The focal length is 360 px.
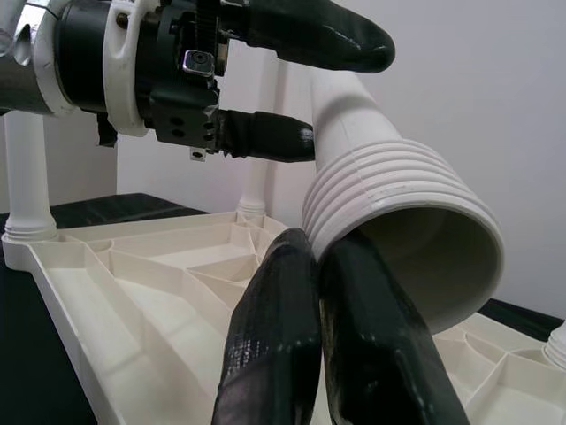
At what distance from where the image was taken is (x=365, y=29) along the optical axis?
0.151 meters

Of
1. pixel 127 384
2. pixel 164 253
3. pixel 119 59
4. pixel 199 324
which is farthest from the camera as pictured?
pixel 164 253

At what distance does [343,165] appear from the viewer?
89 mm

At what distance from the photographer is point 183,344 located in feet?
1.009

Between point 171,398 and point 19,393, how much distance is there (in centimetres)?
10.4

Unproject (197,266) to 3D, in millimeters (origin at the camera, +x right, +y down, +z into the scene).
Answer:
(-97, 72, 419)

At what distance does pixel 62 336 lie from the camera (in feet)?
0.982

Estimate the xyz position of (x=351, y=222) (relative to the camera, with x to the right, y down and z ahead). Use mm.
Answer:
(14, 3, 72)

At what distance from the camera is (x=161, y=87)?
0.147 m

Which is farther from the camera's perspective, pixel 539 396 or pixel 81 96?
pixel 539 396

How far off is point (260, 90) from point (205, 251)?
29.9cm

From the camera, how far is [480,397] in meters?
0.280

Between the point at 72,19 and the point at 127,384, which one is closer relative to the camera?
the point at 72,19

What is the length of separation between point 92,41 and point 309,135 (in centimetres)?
12.5

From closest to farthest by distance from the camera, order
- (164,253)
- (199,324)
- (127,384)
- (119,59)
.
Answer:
(119,59)
(127,384)
(199,324)
(164,253)

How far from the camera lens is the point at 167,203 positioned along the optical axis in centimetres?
77.3

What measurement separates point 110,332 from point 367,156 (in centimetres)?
30.4

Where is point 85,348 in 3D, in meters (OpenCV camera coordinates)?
(-0.138, 0.101, 0.252)

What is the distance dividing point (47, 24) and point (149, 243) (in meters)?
0.390

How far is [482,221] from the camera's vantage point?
0.076 metres

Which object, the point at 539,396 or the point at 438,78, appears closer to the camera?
the point at 539,396

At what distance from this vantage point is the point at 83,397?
25.0cm
